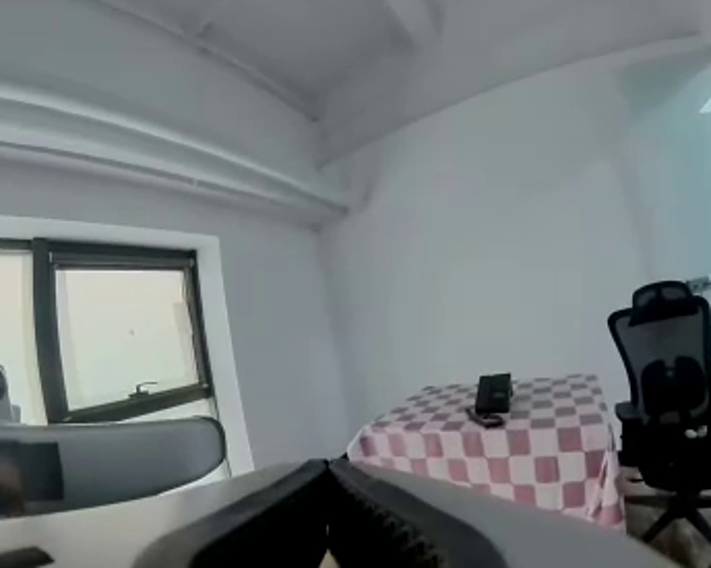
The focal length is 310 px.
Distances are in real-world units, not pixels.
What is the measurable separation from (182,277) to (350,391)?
1.53 metres

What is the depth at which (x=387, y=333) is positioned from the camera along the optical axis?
228.4 cm

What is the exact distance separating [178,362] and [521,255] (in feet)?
7.21

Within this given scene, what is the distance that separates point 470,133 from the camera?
2.01 m

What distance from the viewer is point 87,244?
4.297 ft

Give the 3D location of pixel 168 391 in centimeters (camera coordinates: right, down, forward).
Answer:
(-106.4, 60.9, 154.2)

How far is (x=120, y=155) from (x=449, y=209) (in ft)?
6.29

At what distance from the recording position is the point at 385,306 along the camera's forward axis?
2.30m

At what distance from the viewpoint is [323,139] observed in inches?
108.89

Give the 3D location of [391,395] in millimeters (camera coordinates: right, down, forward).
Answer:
(277, 829, 2244)

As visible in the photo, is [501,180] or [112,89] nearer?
[112,89]

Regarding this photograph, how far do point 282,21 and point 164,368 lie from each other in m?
2.57

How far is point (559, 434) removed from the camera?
0.73 metres

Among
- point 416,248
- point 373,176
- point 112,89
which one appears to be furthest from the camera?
point 373,176

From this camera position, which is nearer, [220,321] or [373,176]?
[220,321]

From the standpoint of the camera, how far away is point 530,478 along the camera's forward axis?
0.76 m

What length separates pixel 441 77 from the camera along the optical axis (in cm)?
220.0

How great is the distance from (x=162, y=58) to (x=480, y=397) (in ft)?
8.29

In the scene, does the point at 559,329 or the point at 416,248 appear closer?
the point at 559,329

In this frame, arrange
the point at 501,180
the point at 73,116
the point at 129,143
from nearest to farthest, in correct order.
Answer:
the point at 73,116
the point at 129,143
the point at 501,180

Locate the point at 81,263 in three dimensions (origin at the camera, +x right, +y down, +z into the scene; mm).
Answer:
(-1399, -128, 1274)

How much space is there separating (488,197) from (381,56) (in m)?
1.67

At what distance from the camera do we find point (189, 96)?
1687mm
